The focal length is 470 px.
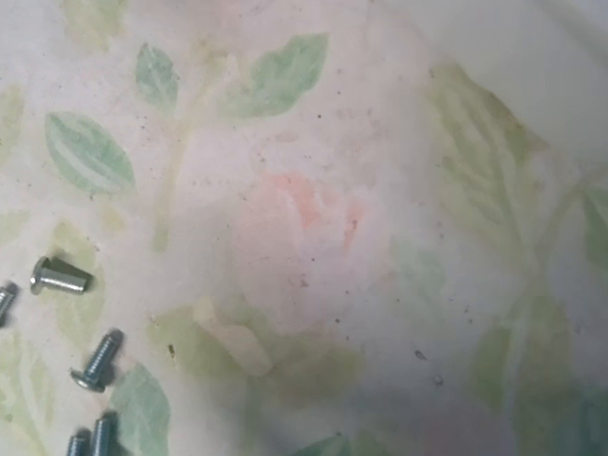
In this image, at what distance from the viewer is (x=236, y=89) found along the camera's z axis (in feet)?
0.498

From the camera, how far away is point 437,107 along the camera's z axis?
15.4 cm

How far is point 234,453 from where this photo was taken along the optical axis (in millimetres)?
145

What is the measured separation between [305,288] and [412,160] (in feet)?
0.163

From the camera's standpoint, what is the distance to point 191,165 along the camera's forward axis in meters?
0.150

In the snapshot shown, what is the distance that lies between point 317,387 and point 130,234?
7.5 cm

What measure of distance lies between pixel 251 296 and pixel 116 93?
77 millimetres

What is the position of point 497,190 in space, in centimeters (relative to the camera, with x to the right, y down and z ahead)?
(5.6, -1.0, 15.3)

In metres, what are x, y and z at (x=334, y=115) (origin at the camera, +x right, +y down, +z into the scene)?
(0.008, -0.033, 0.153)

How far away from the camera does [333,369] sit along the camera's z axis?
0.485ft

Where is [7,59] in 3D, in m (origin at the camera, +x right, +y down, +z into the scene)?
(-0.102, -0.054, 0.149)

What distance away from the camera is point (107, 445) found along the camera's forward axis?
139 millimetres

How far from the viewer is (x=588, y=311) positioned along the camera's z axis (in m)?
0.152

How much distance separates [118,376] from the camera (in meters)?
0.144

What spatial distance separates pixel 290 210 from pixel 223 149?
28mm

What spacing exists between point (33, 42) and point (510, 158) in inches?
6.24

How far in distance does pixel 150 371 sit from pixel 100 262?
3.7 cm

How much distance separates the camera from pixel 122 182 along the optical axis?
5.84 inches
